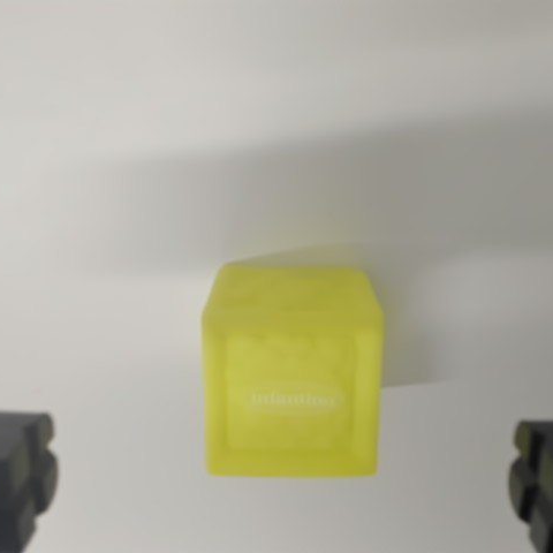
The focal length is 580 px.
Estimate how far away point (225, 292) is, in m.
0.191
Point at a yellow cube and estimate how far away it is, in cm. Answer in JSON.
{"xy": [294, 333], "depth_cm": 17.3}
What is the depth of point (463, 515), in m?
0.246
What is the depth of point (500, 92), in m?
0.201
